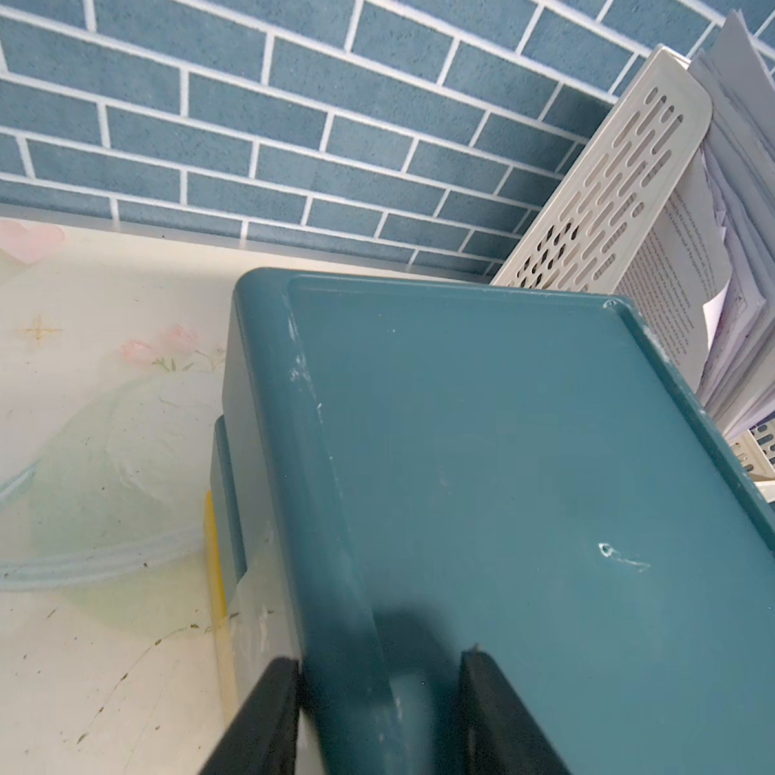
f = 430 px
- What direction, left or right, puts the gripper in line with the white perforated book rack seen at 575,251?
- right
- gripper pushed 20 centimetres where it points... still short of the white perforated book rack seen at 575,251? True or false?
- true
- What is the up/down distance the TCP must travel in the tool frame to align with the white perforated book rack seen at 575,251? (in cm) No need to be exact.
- up: 3 centimetres
